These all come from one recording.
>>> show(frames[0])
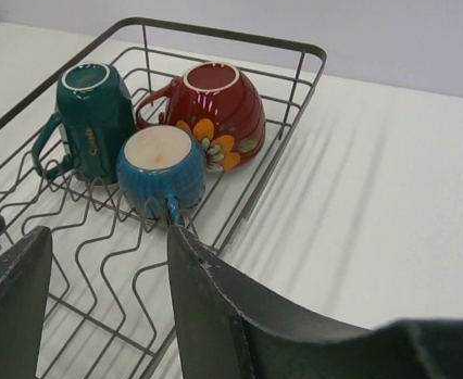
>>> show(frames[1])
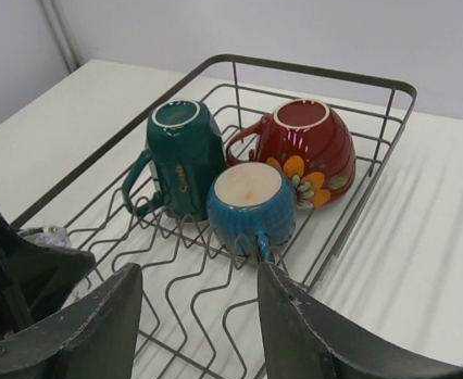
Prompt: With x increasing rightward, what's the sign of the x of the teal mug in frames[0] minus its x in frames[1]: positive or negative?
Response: negative

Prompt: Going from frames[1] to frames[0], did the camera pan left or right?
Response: right

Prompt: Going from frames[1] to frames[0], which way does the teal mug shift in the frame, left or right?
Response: left

